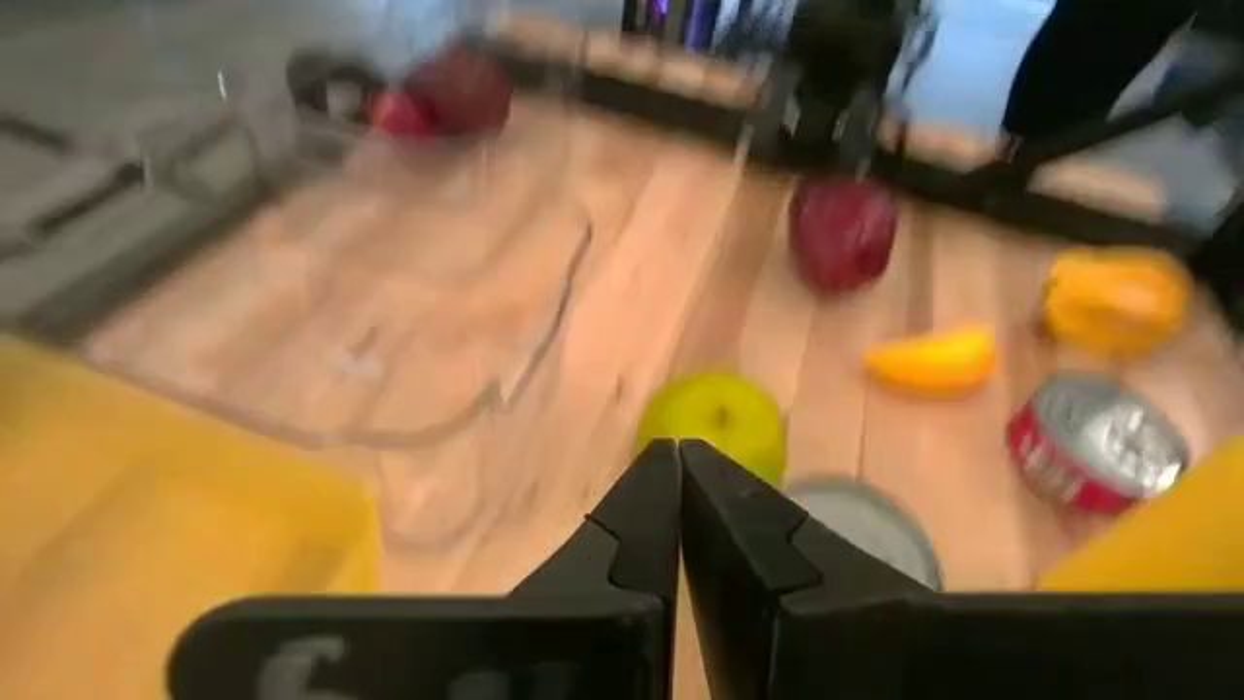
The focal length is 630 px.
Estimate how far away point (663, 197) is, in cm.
53.6
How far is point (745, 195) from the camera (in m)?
0.552
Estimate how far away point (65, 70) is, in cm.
215.9
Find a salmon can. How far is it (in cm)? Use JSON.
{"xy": [1099, 448], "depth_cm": 35.5}
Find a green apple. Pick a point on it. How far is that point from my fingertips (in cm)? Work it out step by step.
Where the fingertips would meet: at (684, 466), depth ≈ 11.0 cm
Green apple: at (710, 407), depth ≈ 30.1 cm
Forward = object depth − fingertip depth = 30.1 − 11.0 = 19.1 cm
Right of the fingertips ≈ 3.0 cm
Down from the fingertips ≈ 0.5 cm
Total distance = √(forward² + right² + down²) = √(19.1² + 3.0² + 0.5²) = 19.3 cm
